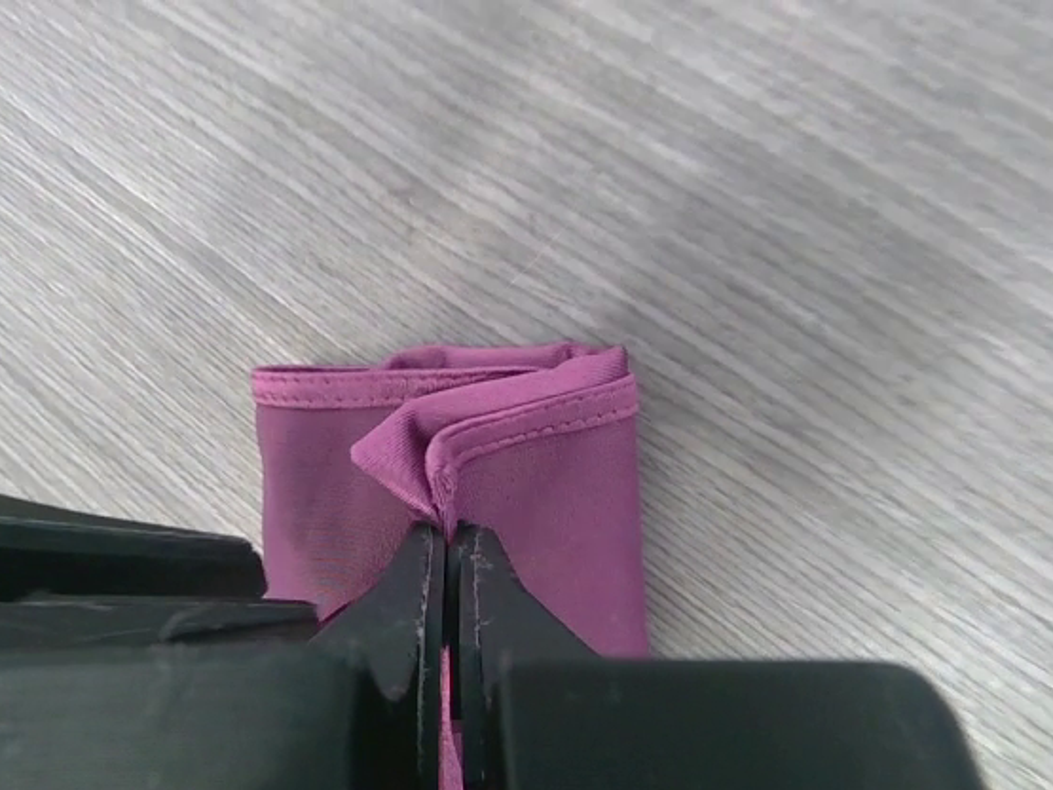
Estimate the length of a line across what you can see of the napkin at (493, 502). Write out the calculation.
Actual size ≈ 8.7 cm
Edge pixels: (264, 512), (637, 496)
Size in pixels = √((637 - 264)² + (512 - 496)²) = 373 px
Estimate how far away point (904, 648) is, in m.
0.153
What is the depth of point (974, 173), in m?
0.139
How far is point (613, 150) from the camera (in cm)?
16.1
